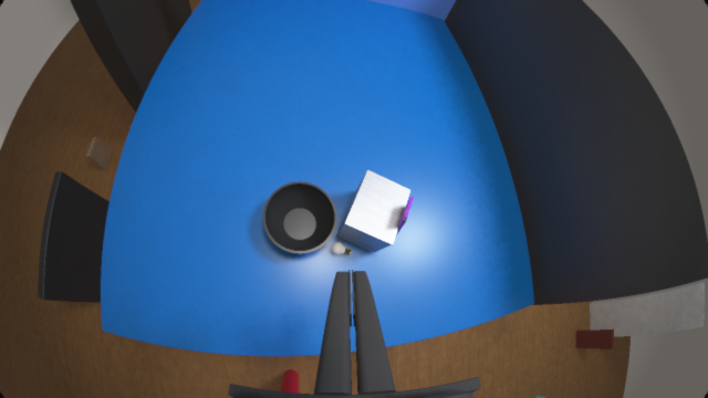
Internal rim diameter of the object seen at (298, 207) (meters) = 0.127
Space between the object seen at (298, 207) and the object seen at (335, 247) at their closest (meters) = 0.024
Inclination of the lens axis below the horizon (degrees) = 67
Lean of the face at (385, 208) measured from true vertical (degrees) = 90
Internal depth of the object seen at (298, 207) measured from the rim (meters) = 0.057
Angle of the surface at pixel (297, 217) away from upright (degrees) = 90
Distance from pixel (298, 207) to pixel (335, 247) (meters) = 0.113
